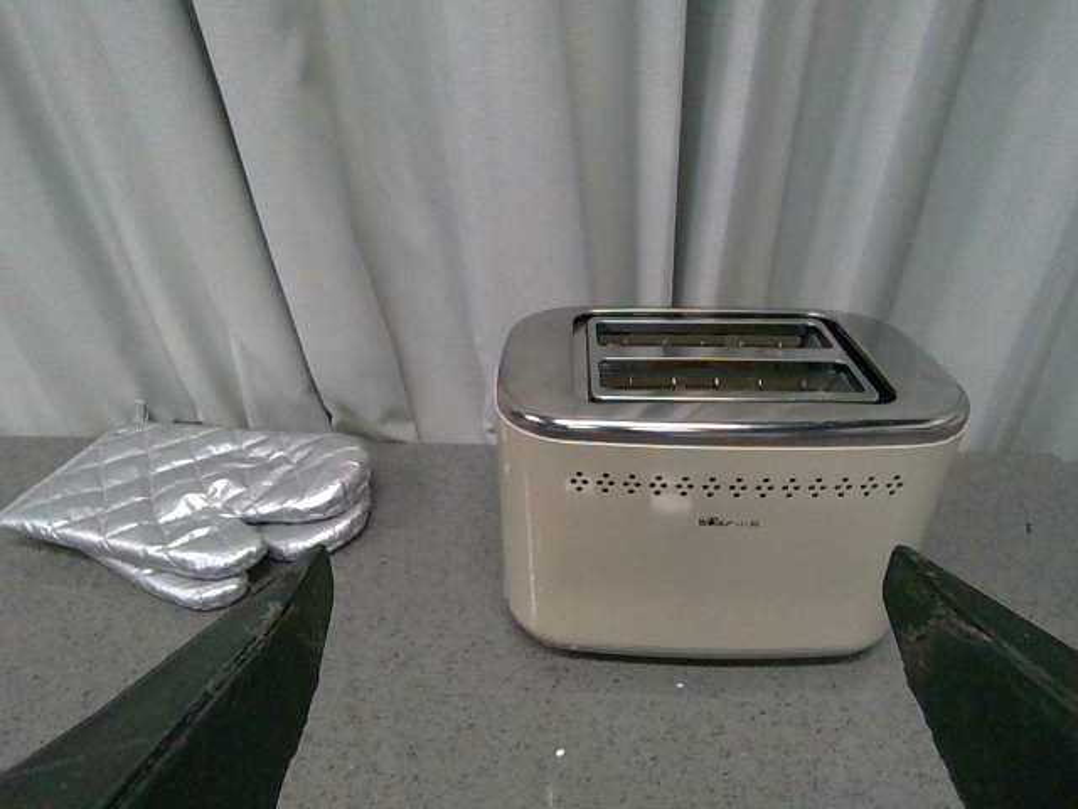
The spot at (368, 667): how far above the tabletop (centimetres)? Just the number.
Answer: 0.0
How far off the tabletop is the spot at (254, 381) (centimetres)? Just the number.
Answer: 7.0
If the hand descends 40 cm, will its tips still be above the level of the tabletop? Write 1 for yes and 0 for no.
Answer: 0
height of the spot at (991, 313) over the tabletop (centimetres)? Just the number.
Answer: 13.4
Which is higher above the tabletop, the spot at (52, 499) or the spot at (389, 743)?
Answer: spot at (52, 499)
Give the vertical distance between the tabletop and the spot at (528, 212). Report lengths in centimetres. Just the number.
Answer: 22.2
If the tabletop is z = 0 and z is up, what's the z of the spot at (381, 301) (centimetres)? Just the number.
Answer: 13.7
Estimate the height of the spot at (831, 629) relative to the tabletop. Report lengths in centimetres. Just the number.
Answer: 3.9
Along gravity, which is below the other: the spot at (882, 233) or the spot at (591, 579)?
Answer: spot at (591, 579)
